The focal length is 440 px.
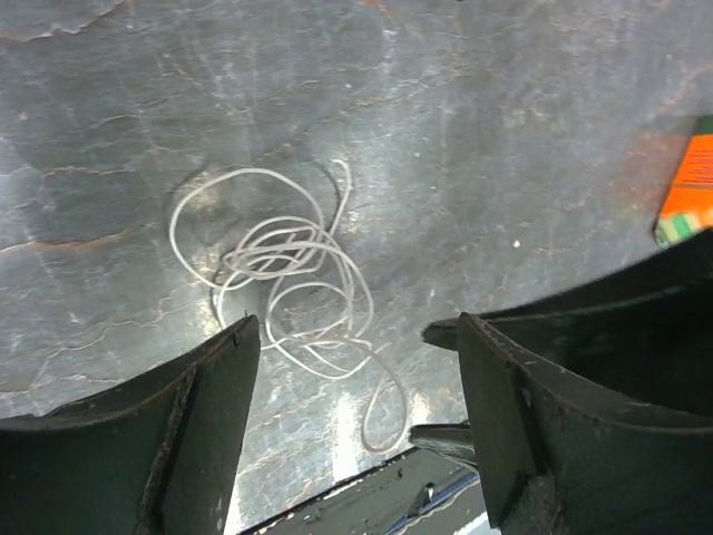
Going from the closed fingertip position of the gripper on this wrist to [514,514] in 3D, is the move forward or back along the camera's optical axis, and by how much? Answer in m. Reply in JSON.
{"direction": "back", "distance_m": 0.055}

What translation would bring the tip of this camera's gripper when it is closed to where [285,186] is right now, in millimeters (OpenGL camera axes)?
(-37, 61, -71)

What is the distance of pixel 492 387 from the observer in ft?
0.352

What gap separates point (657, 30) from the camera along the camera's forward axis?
415 millimetres

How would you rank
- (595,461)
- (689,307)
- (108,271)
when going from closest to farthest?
(595,461), (689,307), (108,271)

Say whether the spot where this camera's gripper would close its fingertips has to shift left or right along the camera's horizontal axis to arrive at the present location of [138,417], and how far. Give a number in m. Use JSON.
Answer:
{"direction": "left", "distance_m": 0.033}

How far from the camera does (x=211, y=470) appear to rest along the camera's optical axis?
10.0cm

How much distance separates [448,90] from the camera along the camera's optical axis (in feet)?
0.889

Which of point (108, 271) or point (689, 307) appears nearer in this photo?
point (689, 307)

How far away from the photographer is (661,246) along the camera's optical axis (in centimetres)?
55.1

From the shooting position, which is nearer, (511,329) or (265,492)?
(511,329)

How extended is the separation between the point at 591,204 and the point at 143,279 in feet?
1.286

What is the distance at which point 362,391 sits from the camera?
28.7 centimetres

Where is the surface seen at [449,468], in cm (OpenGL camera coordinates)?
(7.3, -17.0, -36.9)

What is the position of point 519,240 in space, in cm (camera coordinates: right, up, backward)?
(12.8, 2.3, -35.6)

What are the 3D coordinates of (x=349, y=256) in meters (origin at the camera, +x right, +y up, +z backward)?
(-0.008, 0.007, -0.255)

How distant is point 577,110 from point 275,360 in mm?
317

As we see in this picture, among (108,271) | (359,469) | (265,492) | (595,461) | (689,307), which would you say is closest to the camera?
(595,461)

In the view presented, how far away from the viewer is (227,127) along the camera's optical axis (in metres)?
0.196

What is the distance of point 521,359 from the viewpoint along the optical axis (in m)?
0.102

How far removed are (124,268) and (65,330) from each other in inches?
1.31

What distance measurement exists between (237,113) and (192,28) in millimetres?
37

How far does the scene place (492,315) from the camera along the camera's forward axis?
19.1cm

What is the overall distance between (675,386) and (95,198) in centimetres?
23.3

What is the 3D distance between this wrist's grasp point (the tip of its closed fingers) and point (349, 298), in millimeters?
113

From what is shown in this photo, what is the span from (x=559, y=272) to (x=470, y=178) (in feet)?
0.550

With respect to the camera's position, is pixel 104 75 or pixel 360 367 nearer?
pixel 104 75
